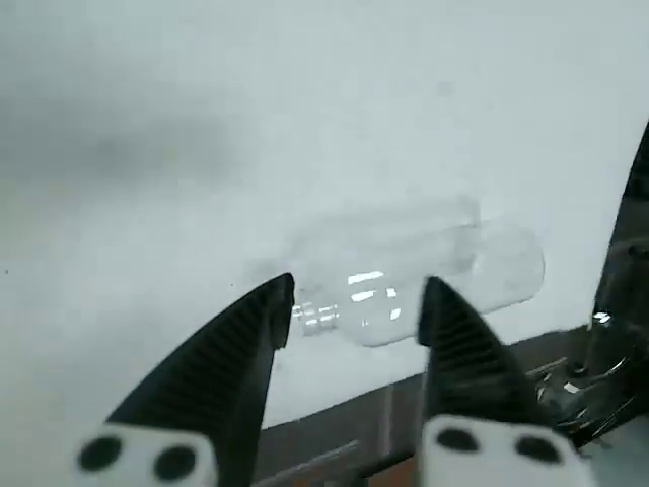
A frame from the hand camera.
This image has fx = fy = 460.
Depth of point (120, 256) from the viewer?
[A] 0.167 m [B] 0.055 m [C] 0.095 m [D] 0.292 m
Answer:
A
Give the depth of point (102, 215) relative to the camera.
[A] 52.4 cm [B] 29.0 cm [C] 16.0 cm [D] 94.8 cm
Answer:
C
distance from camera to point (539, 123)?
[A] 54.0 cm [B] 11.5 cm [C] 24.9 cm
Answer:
C
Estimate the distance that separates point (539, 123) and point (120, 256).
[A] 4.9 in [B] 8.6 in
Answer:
B
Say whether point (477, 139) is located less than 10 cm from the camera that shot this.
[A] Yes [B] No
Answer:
B
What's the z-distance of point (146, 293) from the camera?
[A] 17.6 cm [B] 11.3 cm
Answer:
A
